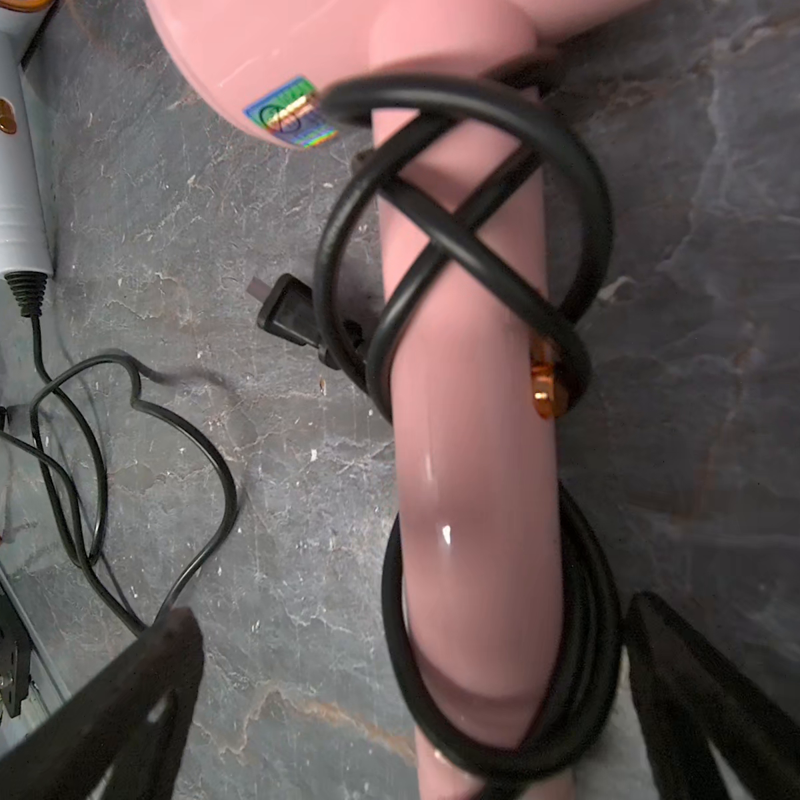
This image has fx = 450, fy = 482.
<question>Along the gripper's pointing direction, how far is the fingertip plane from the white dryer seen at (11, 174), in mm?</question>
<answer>278</answer>
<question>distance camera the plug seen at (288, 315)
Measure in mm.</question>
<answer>140</answer>
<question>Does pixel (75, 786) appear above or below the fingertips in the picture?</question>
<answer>below</answer>
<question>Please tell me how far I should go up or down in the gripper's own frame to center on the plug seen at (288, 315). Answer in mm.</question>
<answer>up 44</answer>
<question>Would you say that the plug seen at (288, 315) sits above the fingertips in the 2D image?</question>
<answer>yes</answer>
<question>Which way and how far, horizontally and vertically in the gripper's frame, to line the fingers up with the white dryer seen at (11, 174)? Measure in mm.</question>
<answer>left 280 and up 73</answer>
